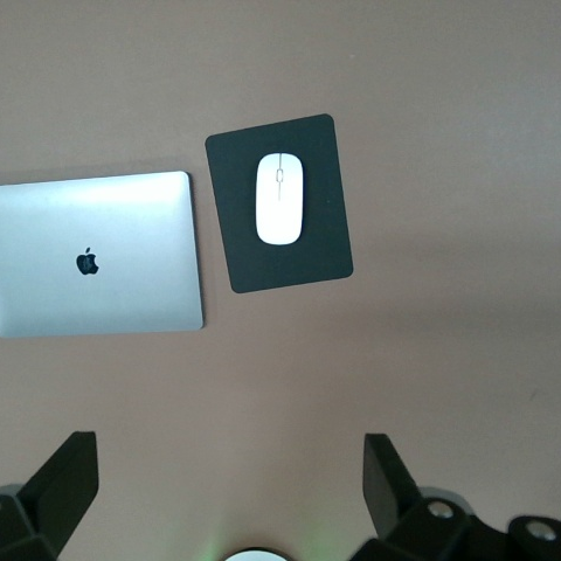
the mouse @ [279, 189] lateral side relative to the gripper = right
Image up/down needed from the tool axis for the mouse @ [279, 189] = up
end effector to the mouse @ [279, 189] axial (cm) = 41.3
